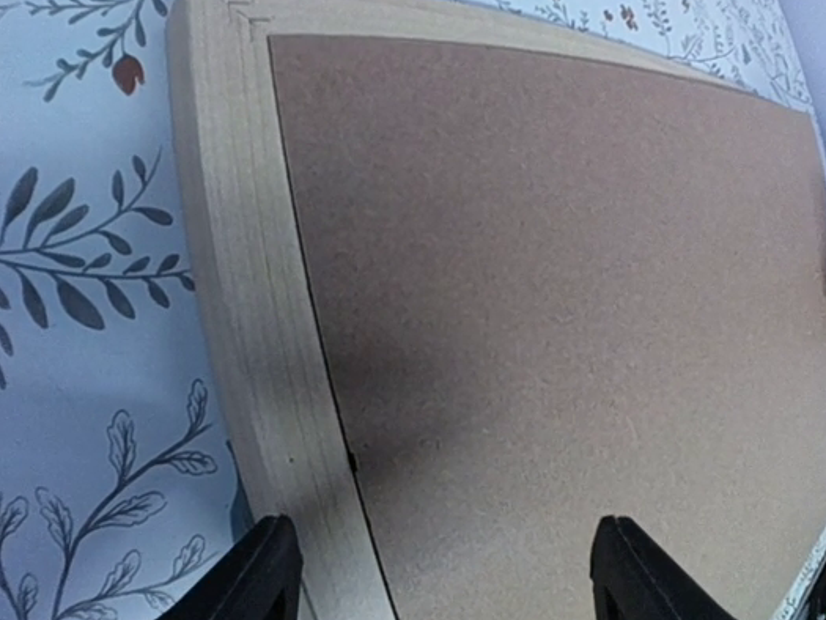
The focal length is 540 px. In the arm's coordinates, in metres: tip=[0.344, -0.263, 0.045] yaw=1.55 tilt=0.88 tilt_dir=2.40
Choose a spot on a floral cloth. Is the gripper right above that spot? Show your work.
Floral cloth: pixel (95, 498)
Spot straight below the gripper: (384, 519)
Gap right in the picture ≈ -0.061 m
Gap up in the picture ≈ 0.004 m
Picture right, in the arm's axes = (cos(yaw), sin(yaw)) = (cos(1.55), sin(1.55)) = (0.021, 1.000)
Picture up, in the arm's axes = (-sin(yaw), cos(yaw)) = (-1.000, 0.021)
Move = gap right × picture right + gap up × picture up = -0.061 × (0.021, 1.000) + 0.004 × (-1.000, 0.021) = (-0.005, -0.061) m
New position = tip + move = (0.344, -0.263) + (-0.005, -0.061) = (0.339, -0.324) m
Distance to move = √((-0.005)² + (-0.061)²) = 0.061 m
Lined up (within 0.02 m)? 0.061 ≥ 0.02, so no
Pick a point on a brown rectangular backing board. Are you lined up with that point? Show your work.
Brown rectangular backing board: pixel (570, 257)
Spot straight below the gripper: (384, 519)
Gap right in the picture ≈ 0.064 m
Gap up in the picture ≈ 0.067 m
Picture right, in the arm's axes = (cos(yaw), sin(yaw)) = (cos(1.55), sin(1.55)) = (0.021, 1.000)
Picture up, in the arm's axes = (-sin(yaw), cos(yaw)) = (-1.000, 0.021)
Move = gap right × picture right + gap up × picture up = 0.064 × (0.021, 1.000) + 0.067 × (-1.000, 0.021) = (-0.066, 0.065) m
New position = tip + move = (0.344, -0.263) + (-0.066, 0.065) = (0.278, -0.198) m
Distance to move = √((-0.066)² + 0.065²) = 0.093 m
Lined up (within 0.02 m)? 0.093 ≥ 0.02, so no
